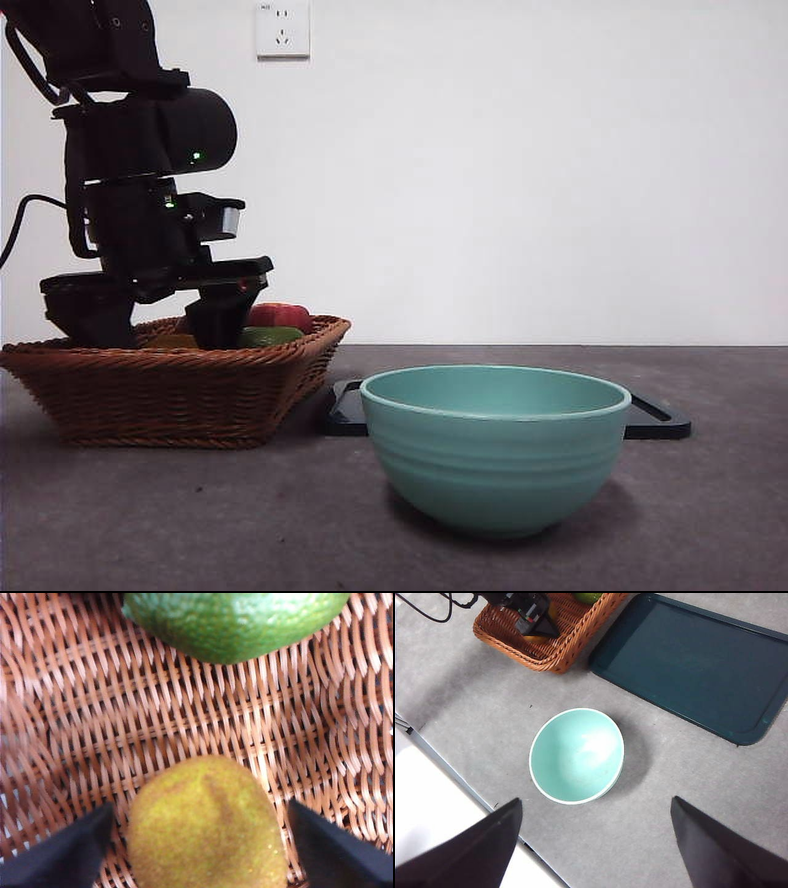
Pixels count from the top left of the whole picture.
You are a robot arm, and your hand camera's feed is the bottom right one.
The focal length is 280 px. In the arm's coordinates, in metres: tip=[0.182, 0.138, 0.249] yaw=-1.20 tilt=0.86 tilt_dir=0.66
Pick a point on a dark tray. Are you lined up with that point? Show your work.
Dark tray: pixel (696, 667)
Going straight down, the gripper lands at: (656, 847)
Gap right in the image: about 0.074 m
Gap up in the image: about 0.230 m
Image right, in the arm's axes = (cos(yaw), sin(yaw)) = (cos(-1.20), sin(-1.20)) = (0.362, -0.932)
Image up, in the arm's axes = (-sin(yaw), cos(yaw)) = (0.932, 0.362)
Move = gap right * image right + gap up * image up = 0.074 * (0.362, -0.932) + 0.230 * (0.932, 0.362) = (0.241, 0.014) m
Goal = tip + move = (0.182, 0.138) + (0.241, 0.014) = (0.423, 0.152) m
Length of the move = sqrt(0.241^2 + 0.014^2) = 0.241 m
Lined up (within 0.02 m)? 0.241 >= 0.02, so no
